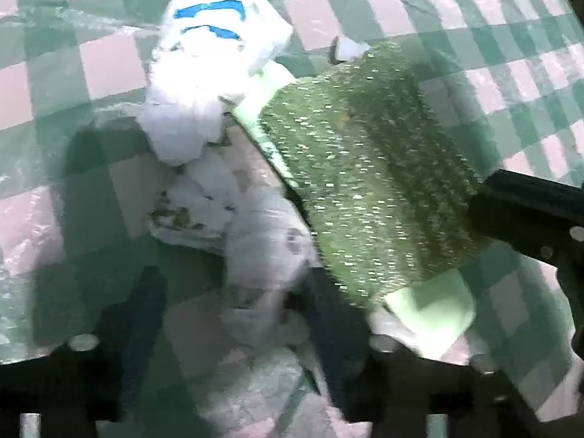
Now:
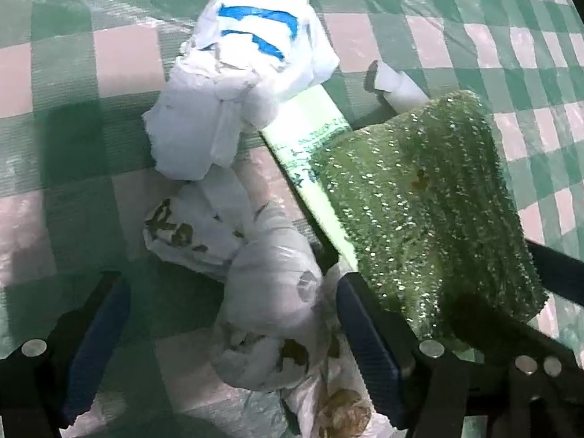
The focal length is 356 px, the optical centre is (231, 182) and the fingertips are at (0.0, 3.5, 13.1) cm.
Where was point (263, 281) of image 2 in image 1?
[257, 243]
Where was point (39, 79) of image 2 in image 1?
[36, 91]
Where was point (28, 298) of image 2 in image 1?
[42, 282]
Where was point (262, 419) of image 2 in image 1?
[269, 379]
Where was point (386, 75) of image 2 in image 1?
[346, 47]
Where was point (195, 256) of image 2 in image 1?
[195, 235]
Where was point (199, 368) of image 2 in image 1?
[205, 334]
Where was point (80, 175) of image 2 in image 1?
[81, 168]
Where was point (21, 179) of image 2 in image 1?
[28, 178]
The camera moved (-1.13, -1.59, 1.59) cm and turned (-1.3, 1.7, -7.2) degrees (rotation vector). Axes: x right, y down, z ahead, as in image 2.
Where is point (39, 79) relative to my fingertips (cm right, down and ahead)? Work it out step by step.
In image 1: (36, 91)
Lens distortion: too large to triangulate
Estimated depth: about 13.5 cm
Right of the camera: about -8.4 cm
Down from the camera: about -4.5 cm
From the fingertips = (right, down, depth) - fingertips = (-8.4, -4.5, 13.5) - (0.0, 3.5, 13.1) = (-8.4, -8.0, 0.4) cm
Is that point where the fingertips would close? no
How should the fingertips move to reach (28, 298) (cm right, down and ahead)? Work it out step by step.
In image 1: (42, 282)
Lens distortion: too large to triangulate
Estimated depth: about 11.9 cm
Right of the camera: about -8.1 cm
Down from the camera: about 4.6 cm
From the fingertips = (right, down, depth) - fingertips = (-8.1, 4.6, 11.9) - (0.0, 3.5, 13.1) = (-8.1, 1.1, -1.2) cm
Is that point where the fingertips would close? no
